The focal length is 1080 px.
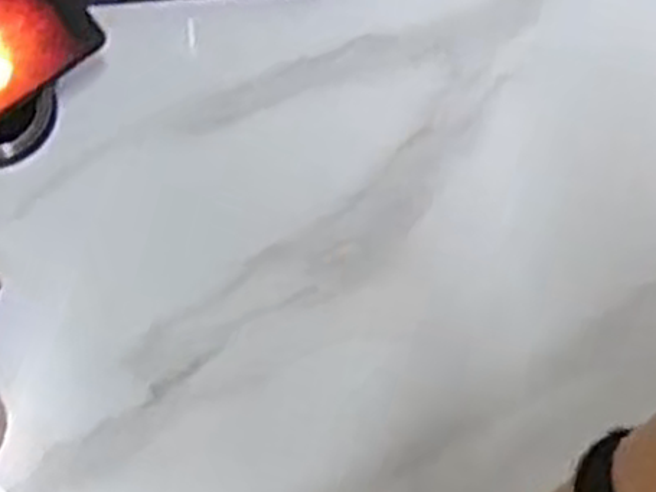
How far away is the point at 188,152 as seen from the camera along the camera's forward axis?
774 millimetres

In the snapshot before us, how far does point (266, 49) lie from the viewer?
2.646 feet

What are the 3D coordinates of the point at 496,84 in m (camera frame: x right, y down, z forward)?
(0.124, -0.119, 0.800)

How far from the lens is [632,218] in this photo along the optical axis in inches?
30.43

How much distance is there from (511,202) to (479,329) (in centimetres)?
9.5

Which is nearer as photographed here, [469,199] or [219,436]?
[219,436]

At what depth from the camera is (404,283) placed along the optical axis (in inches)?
28.64

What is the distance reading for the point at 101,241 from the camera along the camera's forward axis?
0.78 m

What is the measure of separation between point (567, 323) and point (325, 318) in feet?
0.54

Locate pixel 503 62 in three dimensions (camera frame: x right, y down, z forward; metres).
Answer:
(0.130, -0.136, 0.809)

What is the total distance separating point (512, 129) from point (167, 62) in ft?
0.84

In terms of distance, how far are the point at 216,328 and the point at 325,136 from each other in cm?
16.7

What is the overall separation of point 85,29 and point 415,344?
31.0 centimetres

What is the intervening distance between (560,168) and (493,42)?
109 millimetres

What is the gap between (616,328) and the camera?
738 millimetres

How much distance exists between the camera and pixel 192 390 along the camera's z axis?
68.6cm

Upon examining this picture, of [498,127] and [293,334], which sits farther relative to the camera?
[498,127]

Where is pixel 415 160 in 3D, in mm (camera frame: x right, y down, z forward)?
(61, -59, 755)

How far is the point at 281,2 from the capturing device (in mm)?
823

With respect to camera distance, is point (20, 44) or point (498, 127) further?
point (498, 127)

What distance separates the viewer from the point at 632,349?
0.73 metres
